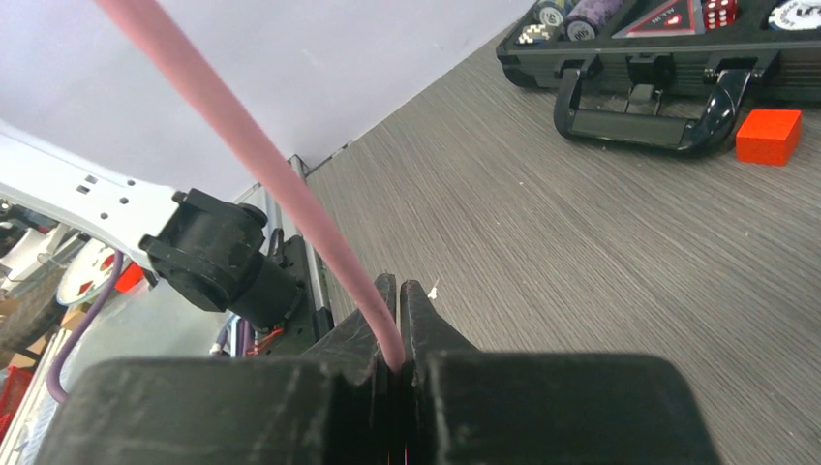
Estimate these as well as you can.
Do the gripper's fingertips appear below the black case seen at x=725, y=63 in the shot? yes
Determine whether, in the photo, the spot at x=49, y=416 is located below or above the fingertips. below
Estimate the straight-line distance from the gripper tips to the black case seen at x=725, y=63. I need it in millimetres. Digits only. 285
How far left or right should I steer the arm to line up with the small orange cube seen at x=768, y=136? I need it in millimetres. 227 to the right
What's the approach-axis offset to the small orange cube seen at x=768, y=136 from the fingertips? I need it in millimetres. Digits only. 129
